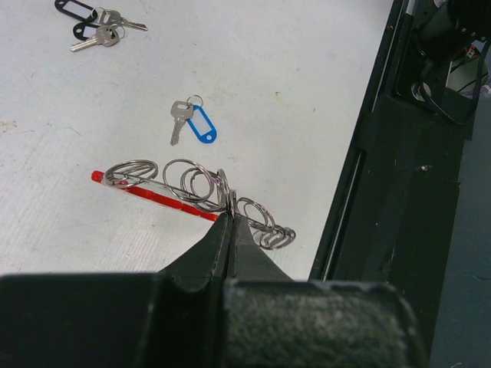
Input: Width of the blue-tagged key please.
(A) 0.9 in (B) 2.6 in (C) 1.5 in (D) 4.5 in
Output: A
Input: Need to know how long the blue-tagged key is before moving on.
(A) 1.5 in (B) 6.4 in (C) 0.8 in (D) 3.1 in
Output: A
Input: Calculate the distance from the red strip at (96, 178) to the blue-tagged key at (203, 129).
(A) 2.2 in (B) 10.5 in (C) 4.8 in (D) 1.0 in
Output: C
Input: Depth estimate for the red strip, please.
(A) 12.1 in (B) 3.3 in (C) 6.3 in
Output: A
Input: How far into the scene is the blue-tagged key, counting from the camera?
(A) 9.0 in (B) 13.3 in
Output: B
